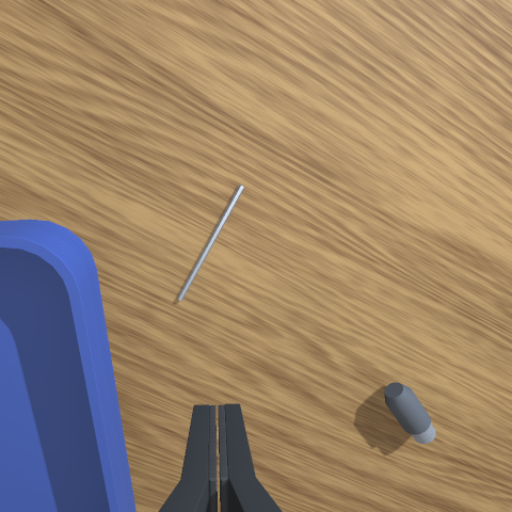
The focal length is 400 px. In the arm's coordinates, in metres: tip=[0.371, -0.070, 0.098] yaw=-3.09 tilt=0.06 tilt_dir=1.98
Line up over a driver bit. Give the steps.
Driver bit: at (211, 241)
Where the gripper would land: (211, 290)
Error right in the image ~ 0.002 m
Error up in the image ~ 0.030 m
Image right, in the arm's axes = (cos(yaw), sin(yaw)) = (cos(-3.09), sin(-3.09)) = (-0.999, -0.052)
Image up, in the arm's axes = (-sin(yaw), cos(yaw)) = (0.052, -0.999)
Move = error right * image right + error up * image up = 0.002 * (-0.999, -0.052) + 0.030 * (0.052, -0.999) = (0.000, -0.030) m
New position = tip + move = (0.371, -0.070) + (0.000, -0.030) = (0.371, -0.100) m
Distance to move = sqrt(0.000**2 + (-0.030)**2) = 0.030 m
Lined up to begin with (within 0.02 m)? 0.030 >= 0.02, so no
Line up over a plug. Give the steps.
Plug: at (410, 412)
Where the gripper would land: (211, 290)
Error right in the image ~ 0.118 m
Error up in the image ~ -0.076 m
Image right, in the arm's axes = (cos(yaw), sin(yaw)) = (cos(-3.09), sin(-3.09)) = (-0.999, -0.052)
Image up, in the arm's axes = (-sin(yaw), cos(yaw)) = (0.052, -0.999)
Move = error right * image right + error up * image up = 0.118 * (-0.999, -0.052) + (-0.076) * (0.052, -0.999) = (-0.122, 0.070) m
New position = tip + move = (0.371, -0.070) + (-0.122, 0.070) = (0.249, 0.000) m
Distance to move = sqrt((-0.122)**2 + 0.070**2) = 0.141 m
Lined up to begin with (within 0.02 m)? 0.141 >= 0.02, so no
